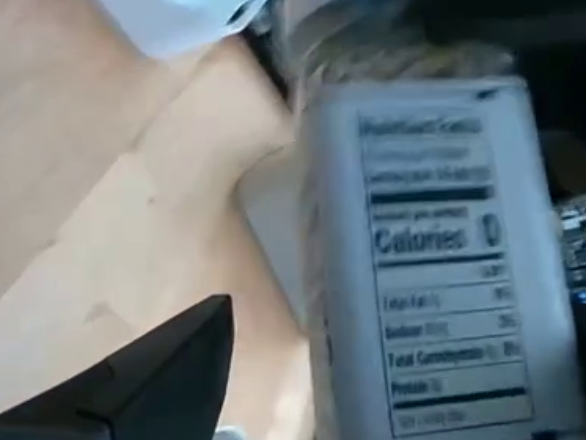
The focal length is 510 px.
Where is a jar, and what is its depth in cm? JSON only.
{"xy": [453, 407], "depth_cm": 8.0}
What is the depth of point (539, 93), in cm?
14.3
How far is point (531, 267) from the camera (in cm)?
8.7
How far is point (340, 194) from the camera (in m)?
0.09
